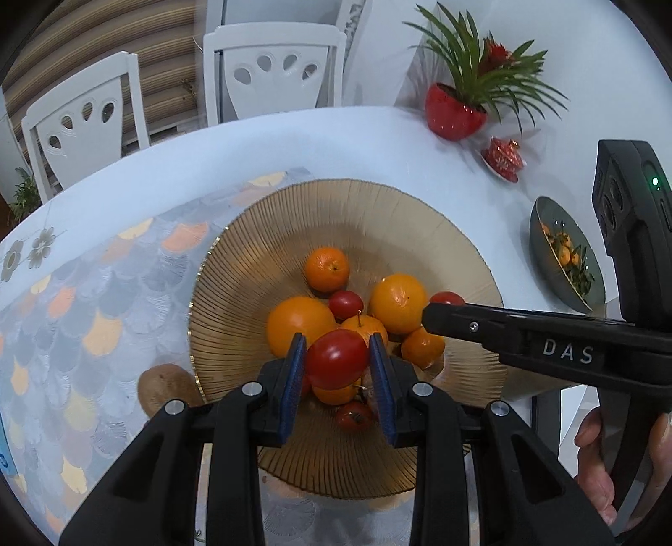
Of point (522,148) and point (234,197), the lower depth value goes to point (234,197).
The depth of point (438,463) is 5 centimetres.
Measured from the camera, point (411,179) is 40 centimetres away.
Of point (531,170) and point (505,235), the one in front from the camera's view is point (505,235).
